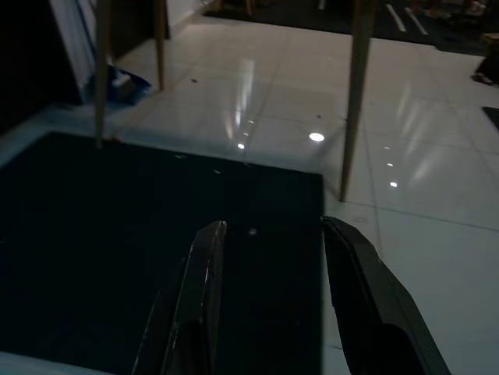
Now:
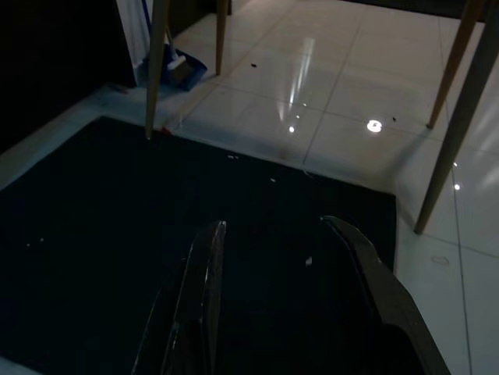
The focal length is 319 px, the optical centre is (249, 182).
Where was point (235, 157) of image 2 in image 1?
[182, 156]
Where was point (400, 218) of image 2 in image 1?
[327, 191]
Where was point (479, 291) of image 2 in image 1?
[390, 238]
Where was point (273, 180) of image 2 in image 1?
[218, 172]
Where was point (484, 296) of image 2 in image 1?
[395, 241]
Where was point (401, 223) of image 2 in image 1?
[328, 194]
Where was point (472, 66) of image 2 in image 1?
[355, 58]
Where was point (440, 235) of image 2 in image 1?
[359, 201]
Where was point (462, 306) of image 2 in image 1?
[379, 250]
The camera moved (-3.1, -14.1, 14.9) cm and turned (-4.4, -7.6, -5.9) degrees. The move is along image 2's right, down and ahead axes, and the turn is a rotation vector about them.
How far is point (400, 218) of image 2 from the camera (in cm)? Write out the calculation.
In image 1: (327, 191)
Lens distortion: small
Without the rotation = (327, 191) rotated by (4.4, 7.6, 5.9) degrees = (373, 177)
Parallax in y = 177 - 218 = -41 px
Pixels from centre = 177 - 182 = -5 px
Depth = (focal length × move down - pixels from centre × move ahead) / parallax = (319 × (-14.1) - (-5) × 14.9) / (-41) = (-4497.9 - (-74.5)) / (-41) = -4423.4 / (-41) = 107.9 cm
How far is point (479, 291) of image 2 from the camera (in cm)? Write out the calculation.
In image 1: (390, 238)
Lens distortion: small
Without the rotation = (390, 238) rotated by (4.4, 7.6, 5.9) degrees = (436, 233)
Parallax in y = 233 - 291 = -58 px
Pixels from centre = 233 - 182 = 51 px
Depth = (focal length × move down - pixels from centre × move ahead) / parallax = (319 × (-14.1) - 51 × 14.9) / (-58) = (-4497.9 - 759.9) / (-58) = -5257.8 / (-58) = 90.7 cm
